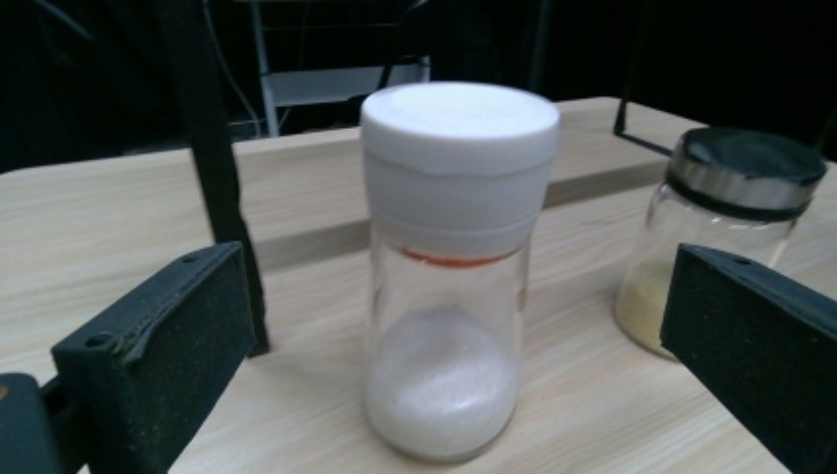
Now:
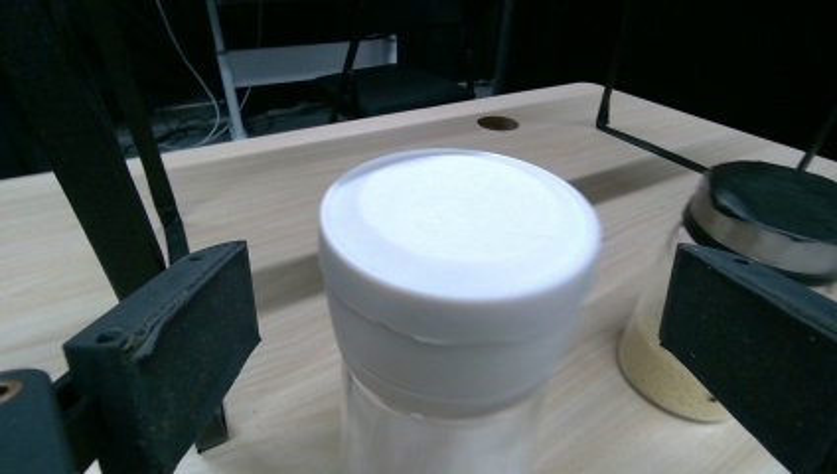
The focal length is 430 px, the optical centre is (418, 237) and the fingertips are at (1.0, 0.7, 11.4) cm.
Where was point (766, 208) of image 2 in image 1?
[729, 155]
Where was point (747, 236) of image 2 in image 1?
[715, 180]
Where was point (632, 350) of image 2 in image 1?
[625, 300]
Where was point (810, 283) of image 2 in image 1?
[771, 219]
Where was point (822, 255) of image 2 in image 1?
[779, 191]
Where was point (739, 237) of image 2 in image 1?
[709, 183]
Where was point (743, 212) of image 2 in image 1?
[708, 157]
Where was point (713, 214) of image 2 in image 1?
[685, 163]
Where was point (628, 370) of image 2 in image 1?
[622, 319]
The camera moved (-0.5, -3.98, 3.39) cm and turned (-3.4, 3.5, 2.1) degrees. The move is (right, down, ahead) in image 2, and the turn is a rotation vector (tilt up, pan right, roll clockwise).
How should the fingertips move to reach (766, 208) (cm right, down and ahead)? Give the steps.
In image 1: (729, 155)
Lens distortion: small
Without the rotation = (729, 155) rotated by (3.4, -3.5, -2.1) degrees = (691, 122)
Disparity in y = 122 - 208 = -86 px
Pixels from centre = 122 - 237 = -115 px
Depth = (focal length * move down - pixels from centre * move ahead) / disparity = (430 * (-3.98) - (-115) * 3.39) / (-86) = (-1711.4 - (-389.85)) / (-86) = -1321.55 / (-86) = 15.4 cm
Right of the camera ~ 12.7 cm
Down from the camera ~ -1.0 cm
Offset = (right, down, depth) - fingertips = (12.7, -1.0, 15.4) - (1.0, 0.7, 11.4) = (11.7, -1.7, 4.0) cm
Would closing now pinch that exact spot? no
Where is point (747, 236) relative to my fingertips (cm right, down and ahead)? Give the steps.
In image 1: (715, 180)
Lens distortion: small
Without the rotation = (715, 180) rotated by (3.4, -3.5, -2.1) degrees = (678, 146)
Disparity in y = 146 - 236 = -90 px
Pixels from centre = 146 - 237 = -91 px
Depth = (focal length * move down - pixels from centre * move ahead) / disparity = (430 * (-3.98) - (-91) * 3.39) / (-90) = (-1711.4 - (-308.49)) / (-90) = -1402.91 / (-90) = 15.6 cm
Right of the camera ~ 12.1 cm
Down from the camera ~ -0.1 cm
Offset = (right, down, depth) - fingertips = (12.1, -0.1, 15.6) - (1.0, 0.7, 11.4) = (11.1, -0.8, 4.2) cm
Would closing now pinch that exact spot? no
